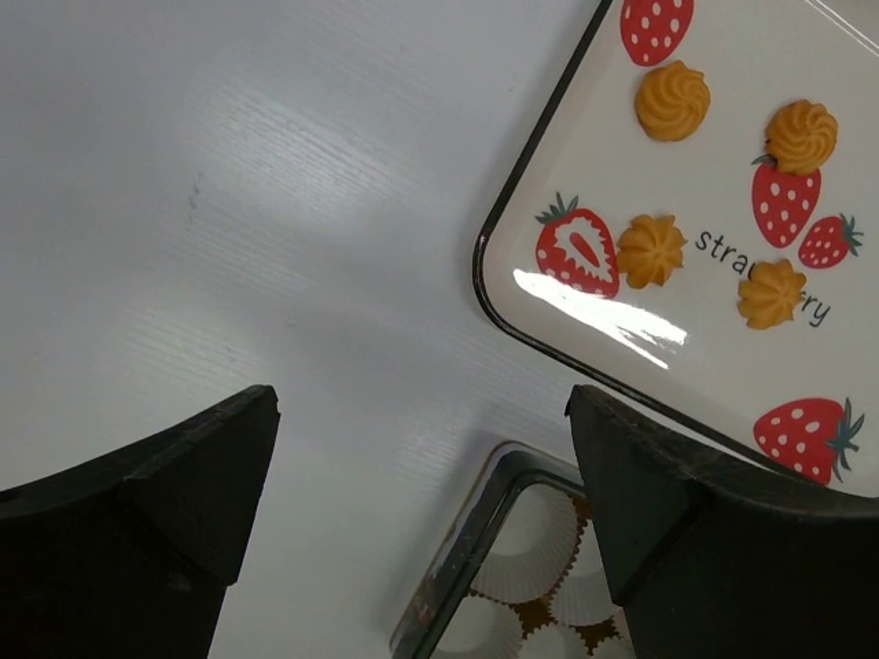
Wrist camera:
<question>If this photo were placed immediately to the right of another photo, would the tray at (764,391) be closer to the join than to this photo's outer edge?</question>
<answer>No</answer>
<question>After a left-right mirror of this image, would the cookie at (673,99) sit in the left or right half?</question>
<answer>Left</answer>
